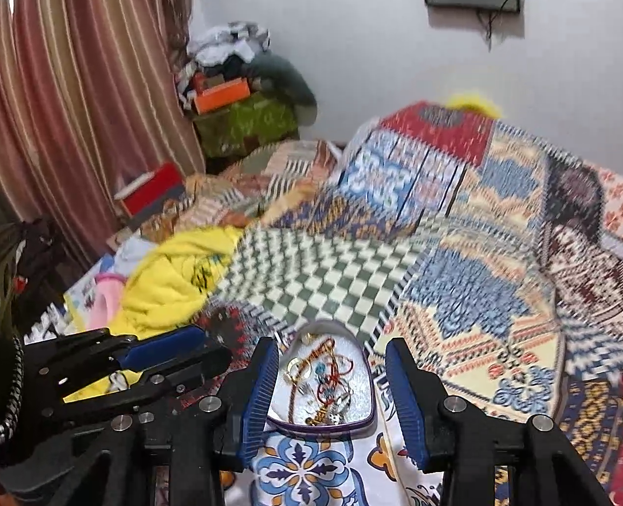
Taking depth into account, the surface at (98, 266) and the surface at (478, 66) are 164.3 cm apart.
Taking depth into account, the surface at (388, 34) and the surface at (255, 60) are 66.5 cm apart.
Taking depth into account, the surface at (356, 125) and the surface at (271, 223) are 122.8 cm apart.
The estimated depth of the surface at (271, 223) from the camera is 57.6 cm.
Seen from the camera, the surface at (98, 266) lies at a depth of 83.2 cm.
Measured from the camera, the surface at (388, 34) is 110.4 cm away.
